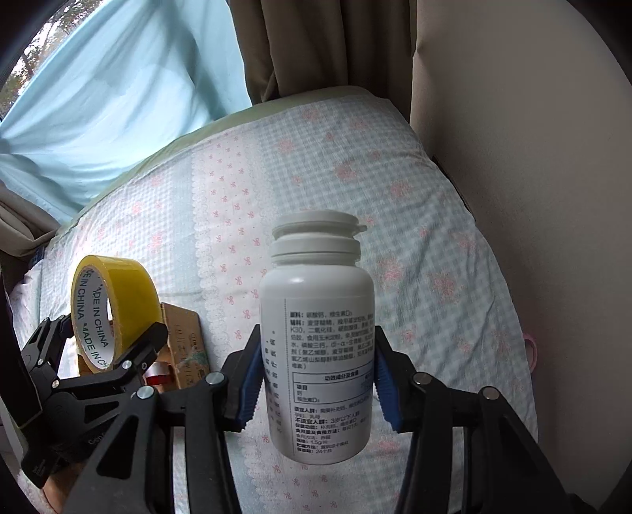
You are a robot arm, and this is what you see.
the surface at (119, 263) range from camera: 0.13m
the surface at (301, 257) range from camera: 0.09m
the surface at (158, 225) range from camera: 0.47m
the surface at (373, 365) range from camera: 0.09m
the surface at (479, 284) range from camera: 0.34m
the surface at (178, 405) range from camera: 0.06m
